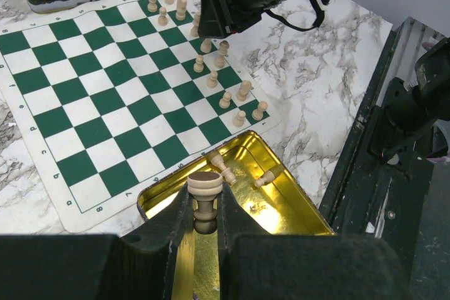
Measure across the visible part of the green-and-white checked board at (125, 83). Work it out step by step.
Actual span ~ 28.8 cm
Endpoints: (22, 135), (199, 47)
Span in pixels = sqrt((199 - 22)**2 + (135 - 47)**2) = 198 px
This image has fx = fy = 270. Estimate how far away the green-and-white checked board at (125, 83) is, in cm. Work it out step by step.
Distance = focal length * actual span / span in pixels = 270 * 28.8 / 198 = 39.3 cm
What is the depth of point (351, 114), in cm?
46.8
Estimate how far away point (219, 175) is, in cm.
13.3
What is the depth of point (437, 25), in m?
0.606
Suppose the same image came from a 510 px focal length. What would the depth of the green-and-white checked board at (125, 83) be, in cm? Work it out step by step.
Distance = focal length * actual span / span in pixels = 510 * 28.8 / 198 = 74.2 cm
